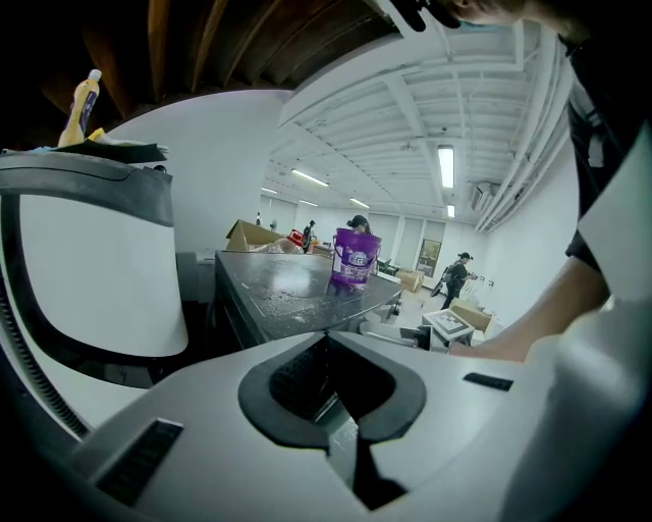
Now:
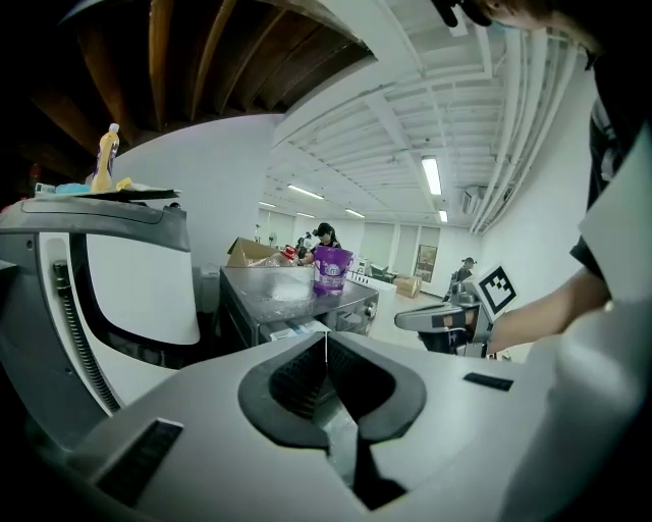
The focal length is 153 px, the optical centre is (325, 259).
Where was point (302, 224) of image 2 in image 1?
[304, 213]
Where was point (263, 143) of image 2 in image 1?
[269, 120]
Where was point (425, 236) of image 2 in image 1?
[429, 230]
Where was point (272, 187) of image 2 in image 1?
[275, 171]
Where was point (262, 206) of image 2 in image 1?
[263, 192]
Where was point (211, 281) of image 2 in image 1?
[207, 269]
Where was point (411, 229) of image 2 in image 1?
[415, 223]
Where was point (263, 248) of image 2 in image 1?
[266, 233]
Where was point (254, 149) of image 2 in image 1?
[259, 126]
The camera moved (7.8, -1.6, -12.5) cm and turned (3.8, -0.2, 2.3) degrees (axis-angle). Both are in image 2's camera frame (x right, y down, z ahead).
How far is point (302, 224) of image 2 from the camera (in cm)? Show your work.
In image 1: (304, 213)
Lens distortion: small
Without the rotation = (304, 213) rotated by (-3.8, 0.2, -2.3) degrees = (303, 225)
Parallax in x = 303 − 302 = 1 px, too small to triangulate
Depth ≈ 540.8 cm
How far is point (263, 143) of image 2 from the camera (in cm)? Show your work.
In image 1: (269, 120)
Lens distortion: too large to triangulate
Depth ≈ 147.1 cm
